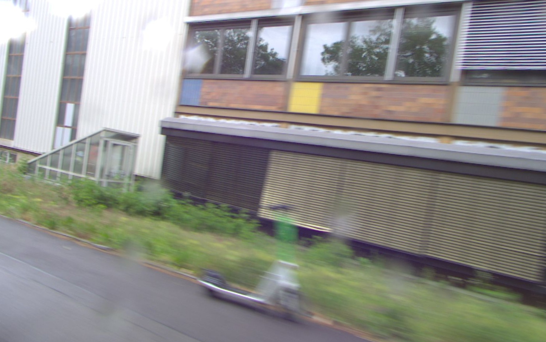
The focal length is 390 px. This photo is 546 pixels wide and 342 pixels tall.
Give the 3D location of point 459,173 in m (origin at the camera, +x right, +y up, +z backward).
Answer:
(4.56, -0.07, -9.50)

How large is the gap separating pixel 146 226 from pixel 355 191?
567 cm

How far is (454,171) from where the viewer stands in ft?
31.2

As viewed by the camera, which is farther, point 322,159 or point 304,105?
point 304,105

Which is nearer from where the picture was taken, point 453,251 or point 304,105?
point 453,251

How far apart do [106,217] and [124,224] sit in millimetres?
855

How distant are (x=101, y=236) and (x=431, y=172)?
7749 mm

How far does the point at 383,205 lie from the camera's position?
10399 mm

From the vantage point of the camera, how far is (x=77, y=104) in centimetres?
1899

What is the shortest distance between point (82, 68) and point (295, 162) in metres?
13.0

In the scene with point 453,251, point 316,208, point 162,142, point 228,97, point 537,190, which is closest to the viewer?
point 537,190

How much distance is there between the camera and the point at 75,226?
689 centimetres

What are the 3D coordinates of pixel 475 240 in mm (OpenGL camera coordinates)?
(4832, -1599, -9221)

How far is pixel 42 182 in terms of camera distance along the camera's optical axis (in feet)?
41.9

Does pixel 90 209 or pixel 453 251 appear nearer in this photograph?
pixel 90 209

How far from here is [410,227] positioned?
998 cm

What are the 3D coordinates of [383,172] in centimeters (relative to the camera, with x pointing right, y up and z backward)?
(296, -5, -1043)

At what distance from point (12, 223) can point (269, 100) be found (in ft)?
27.3

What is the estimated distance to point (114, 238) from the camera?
637 cm

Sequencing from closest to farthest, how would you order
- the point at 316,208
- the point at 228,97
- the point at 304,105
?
the point at 316,208
the point at 304,105
the point at 228,97

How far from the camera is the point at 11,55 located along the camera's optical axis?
2258 cm

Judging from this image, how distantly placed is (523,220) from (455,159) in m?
1.95

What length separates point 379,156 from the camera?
10458 millimetres
